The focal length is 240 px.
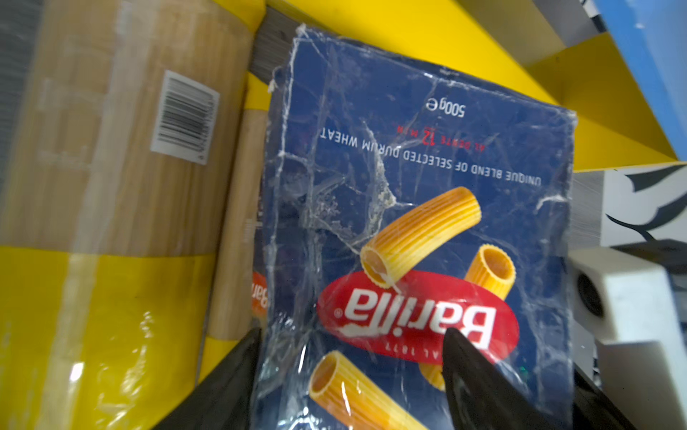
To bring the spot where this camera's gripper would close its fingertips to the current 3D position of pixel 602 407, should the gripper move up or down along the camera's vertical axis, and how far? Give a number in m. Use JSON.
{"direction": "down", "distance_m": 0.040}

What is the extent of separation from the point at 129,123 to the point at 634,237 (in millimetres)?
870

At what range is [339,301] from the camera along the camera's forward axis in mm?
90

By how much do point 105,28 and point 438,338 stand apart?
0.625 feet

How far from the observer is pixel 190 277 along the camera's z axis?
12.6 cm

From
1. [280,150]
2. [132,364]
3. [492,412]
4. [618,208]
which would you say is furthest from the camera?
[618,208]

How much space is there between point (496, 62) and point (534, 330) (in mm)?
297

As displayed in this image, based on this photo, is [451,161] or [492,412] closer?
[492,412]

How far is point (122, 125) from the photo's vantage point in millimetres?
107

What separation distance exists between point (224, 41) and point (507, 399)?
187mm

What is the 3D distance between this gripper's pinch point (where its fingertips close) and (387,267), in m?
0.032

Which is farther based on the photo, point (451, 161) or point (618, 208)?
point (618, 208)

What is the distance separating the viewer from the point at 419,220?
0.324 feet

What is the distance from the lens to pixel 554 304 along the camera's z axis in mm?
110

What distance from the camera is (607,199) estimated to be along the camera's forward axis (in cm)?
58.9

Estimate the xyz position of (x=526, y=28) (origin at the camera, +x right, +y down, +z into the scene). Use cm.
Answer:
(23.5, -22.2, 32.3)

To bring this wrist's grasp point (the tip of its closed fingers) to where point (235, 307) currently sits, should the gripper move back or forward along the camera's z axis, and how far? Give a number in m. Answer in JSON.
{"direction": "forward", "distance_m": 0.044}

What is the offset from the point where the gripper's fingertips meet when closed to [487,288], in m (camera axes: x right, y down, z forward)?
(0.058, -0.018, 0.008)

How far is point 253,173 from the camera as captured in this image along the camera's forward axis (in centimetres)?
14.7

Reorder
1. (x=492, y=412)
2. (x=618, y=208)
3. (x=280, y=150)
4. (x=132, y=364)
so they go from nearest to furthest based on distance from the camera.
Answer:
(x=492, y=412) → (x=280, y=150) → (x=132, y=364) → (x=618, y=208)

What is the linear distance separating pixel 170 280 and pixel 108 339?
2.9 centimetres

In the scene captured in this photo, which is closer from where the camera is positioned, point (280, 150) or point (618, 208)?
point (280, 150)

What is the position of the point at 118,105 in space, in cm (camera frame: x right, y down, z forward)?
(-10.4, -4.2, 10.7)

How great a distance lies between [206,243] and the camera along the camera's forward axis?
0.435ft

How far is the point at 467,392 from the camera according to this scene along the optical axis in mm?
78

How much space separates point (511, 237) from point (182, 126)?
16.5 cm

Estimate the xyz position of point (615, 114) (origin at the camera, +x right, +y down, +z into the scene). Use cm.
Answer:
(36.9, -11.9, 33.5)
